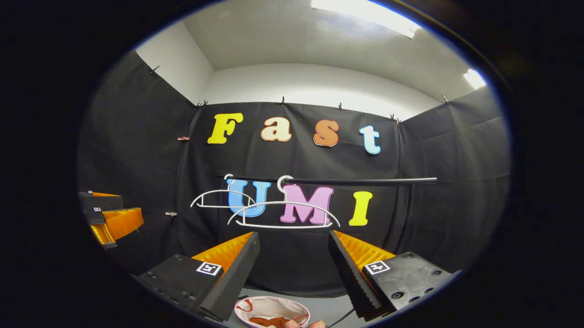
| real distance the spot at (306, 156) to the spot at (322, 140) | 19.5 centimeters |
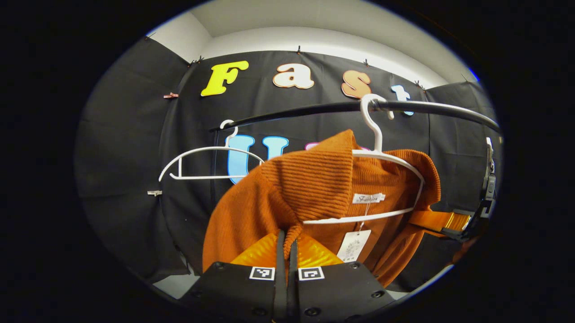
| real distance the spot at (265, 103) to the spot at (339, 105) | 62.1 centimeters |
